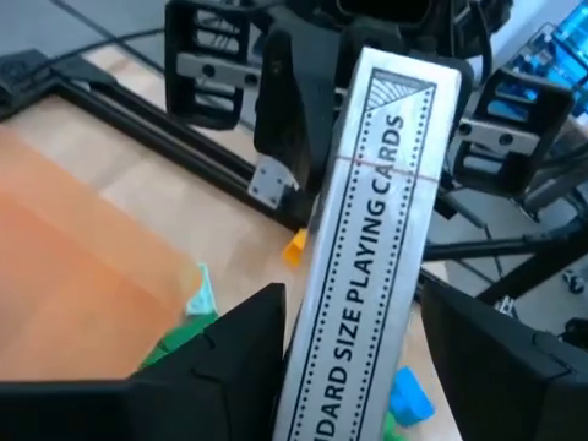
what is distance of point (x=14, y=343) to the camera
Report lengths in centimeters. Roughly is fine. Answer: 33 cm
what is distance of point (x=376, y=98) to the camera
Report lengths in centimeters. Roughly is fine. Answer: 8 cm
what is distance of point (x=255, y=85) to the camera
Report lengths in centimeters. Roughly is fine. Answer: 19 cm
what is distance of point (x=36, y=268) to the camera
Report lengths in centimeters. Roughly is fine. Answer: 37 cm
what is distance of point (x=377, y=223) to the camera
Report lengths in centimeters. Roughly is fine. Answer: 8 cm
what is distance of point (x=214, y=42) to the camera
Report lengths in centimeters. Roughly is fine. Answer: 19 cm
